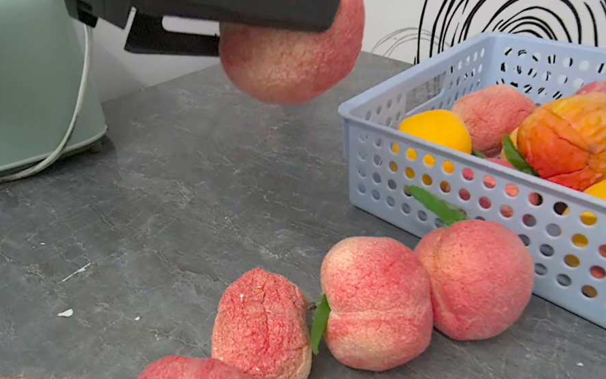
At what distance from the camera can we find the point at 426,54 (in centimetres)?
74.6

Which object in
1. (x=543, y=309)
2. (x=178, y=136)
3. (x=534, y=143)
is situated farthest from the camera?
(x=178, y=136)

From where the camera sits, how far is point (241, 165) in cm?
48.8

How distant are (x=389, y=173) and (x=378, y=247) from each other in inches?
4.73

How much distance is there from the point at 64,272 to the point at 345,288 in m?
0.244

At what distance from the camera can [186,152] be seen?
0.521m

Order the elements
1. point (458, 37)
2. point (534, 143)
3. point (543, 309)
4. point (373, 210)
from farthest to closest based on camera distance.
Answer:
1. point (458, 37)
2. point (373, 210)
3. point (534, 143)
4. point (543, 309)

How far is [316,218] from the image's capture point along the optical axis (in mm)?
406

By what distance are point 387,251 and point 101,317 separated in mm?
208

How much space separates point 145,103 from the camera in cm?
64.5

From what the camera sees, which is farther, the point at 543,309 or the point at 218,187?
the point at 218,187

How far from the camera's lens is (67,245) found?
38.4 centimetres

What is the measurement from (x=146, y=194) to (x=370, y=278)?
0.925 feet

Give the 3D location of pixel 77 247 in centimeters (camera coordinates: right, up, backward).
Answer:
(-19.6, -4.8, -38.1)

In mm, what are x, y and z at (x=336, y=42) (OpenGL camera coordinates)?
(13, 57, -208)

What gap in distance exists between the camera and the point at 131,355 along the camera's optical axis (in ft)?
0.937

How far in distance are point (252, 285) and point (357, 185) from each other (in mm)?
165

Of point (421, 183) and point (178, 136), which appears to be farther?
point (178, 136)

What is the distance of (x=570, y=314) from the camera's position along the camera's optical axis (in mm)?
307

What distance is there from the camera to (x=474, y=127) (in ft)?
1.431

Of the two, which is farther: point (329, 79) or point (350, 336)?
point (350, 336)

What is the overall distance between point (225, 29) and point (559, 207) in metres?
0.218

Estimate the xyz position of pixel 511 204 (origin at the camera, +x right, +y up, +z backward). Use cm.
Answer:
(13.2, -1.1, -30.6)
